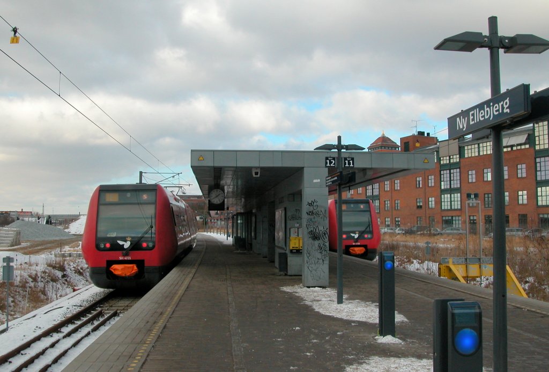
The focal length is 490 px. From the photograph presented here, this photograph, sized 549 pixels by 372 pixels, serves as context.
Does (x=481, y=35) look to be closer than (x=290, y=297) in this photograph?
Yes

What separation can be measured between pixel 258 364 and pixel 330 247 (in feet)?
61.7

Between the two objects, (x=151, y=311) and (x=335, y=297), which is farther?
(x=335, y=297)

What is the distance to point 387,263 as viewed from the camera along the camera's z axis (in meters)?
7.01

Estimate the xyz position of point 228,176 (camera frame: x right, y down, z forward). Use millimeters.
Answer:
(-1494, -311, 15664)

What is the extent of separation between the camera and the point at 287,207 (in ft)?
49.4

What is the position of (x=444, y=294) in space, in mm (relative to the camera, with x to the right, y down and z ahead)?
(3904, 2492, 11188)

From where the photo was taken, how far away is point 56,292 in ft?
62.2

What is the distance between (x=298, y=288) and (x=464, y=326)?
363 inches

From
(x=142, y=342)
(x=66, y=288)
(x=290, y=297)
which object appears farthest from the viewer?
(x=66, y=288)

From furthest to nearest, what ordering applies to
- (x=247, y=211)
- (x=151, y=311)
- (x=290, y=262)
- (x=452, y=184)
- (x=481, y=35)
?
(x=452, y=184) > (x=247, y=211) > (x=290, y=262) > (x=151, y=311) > (x=481, y=35)

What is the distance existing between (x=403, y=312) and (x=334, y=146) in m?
3.68

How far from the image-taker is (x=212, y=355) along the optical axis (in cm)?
619

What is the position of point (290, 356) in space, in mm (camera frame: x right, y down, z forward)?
(201, 2156, 6168)

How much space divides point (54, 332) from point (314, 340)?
6.16 metres

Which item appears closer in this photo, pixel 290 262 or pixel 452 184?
pixel 290 262

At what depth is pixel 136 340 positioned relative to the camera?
6797 mm

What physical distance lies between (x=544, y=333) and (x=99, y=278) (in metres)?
10.7

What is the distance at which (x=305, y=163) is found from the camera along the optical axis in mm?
12742

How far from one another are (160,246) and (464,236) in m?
30.3

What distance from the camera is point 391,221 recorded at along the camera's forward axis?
242 feet

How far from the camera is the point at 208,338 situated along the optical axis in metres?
7.07

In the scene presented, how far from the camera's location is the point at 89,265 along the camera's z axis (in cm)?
1347
